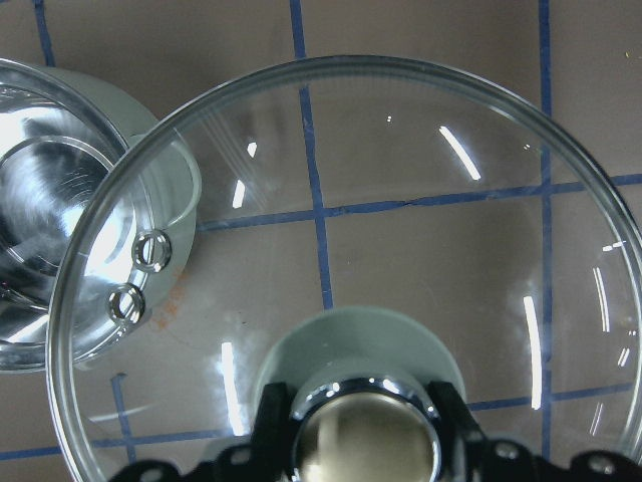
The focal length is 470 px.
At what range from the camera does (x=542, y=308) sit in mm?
502

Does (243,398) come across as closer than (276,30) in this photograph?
No

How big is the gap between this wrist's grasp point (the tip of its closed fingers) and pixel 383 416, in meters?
0.034

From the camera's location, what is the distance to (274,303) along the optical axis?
49.9 centimetres

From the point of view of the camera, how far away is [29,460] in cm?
53.5

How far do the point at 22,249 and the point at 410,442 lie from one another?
45.1cm

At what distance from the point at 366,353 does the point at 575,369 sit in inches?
18.25

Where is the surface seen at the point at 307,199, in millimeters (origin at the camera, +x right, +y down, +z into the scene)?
(-16, -43, 476)

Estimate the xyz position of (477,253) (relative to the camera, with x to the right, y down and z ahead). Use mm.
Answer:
(162, 13, 489)

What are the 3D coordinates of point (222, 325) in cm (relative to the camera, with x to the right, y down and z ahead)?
(-10.9, 9.1, 50.4)

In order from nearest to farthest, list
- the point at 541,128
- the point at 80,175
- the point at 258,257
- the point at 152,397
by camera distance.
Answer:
the point at 541,128 → the point at 80,175 → the point at 258,257 → the point at 152,397

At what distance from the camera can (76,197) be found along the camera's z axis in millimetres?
440

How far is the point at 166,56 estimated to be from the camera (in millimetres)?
448

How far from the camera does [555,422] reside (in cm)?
53.0

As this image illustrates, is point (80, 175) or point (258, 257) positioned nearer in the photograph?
point (80, 175)

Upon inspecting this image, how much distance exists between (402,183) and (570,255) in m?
0.194

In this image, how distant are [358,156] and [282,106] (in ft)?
0.292

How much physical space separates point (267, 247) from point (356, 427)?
368mm

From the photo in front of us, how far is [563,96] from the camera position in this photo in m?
0.458

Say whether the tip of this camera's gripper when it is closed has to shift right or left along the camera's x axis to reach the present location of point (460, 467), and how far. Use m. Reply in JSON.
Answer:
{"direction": "right", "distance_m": 0.024}

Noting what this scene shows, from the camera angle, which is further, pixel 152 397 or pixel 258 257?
pixel 152 397

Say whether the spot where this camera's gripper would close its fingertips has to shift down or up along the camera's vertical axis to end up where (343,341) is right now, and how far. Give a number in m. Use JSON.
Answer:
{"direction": "up", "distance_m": 0.024}

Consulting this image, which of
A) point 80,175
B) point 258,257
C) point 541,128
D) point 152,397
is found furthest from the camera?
point 152,397

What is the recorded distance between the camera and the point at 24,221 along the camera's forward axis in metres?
0.444

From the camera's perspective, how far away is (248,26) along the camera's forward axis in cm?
44.3

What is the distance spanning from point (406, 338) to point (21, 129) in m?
0.414

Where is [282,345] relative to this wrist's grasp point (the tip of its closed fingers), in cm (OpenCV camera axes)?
(-2.6, -2.2, 0.0)
